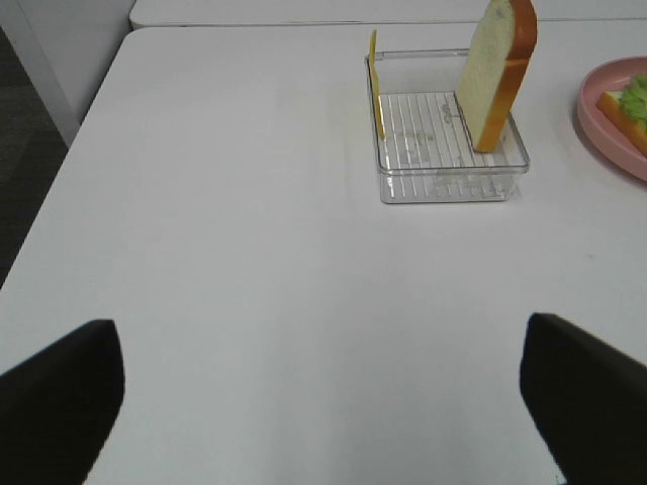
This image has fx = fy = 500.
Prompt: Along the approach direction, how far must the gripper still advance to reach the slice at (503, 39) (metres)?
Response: The remaining forward travel before the fingers are even with the slice at (503, 39) is 0.373 metres.

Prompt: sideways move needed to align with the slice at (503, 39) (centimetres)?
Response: To line the gripper up with the slice at (503, 39), it needs to move 16.8 centimetres to the right.

